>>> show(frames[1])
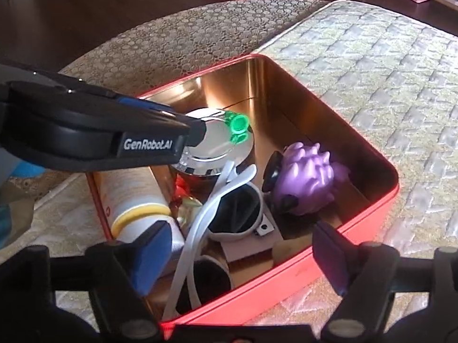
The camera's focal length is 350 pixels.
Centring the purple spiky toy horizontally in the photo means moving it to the left.
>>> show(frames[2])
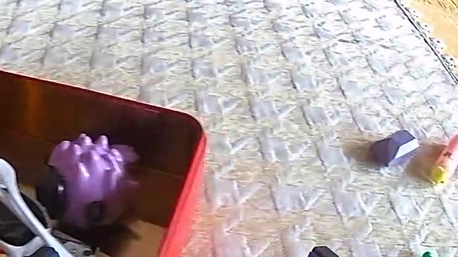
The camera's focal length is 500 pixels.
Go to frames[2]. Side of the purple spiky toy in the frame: left.
